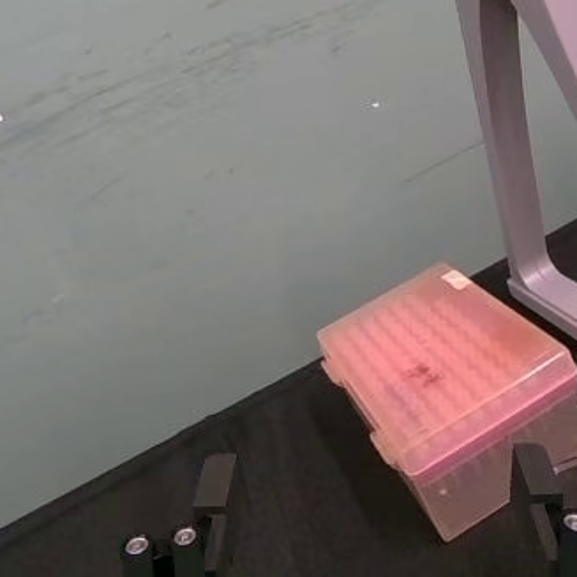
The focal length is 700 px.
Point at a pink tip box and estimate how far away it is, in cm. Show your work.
Position in the image: (454, 378)
Edges: (375, 442), (542, 331)
Span in the image = √((542 - 375)² + (442 - 331)²) = 201 px
True span ≈ 8.1 cm
Distance from the camera = focal length × true span / span in the image = 700 × 8.1 / 201 = 28.2 cm
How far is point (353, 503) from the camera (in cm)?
32.9
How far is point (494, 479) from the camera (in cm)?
27.3
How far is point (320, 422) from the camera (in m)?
0.396
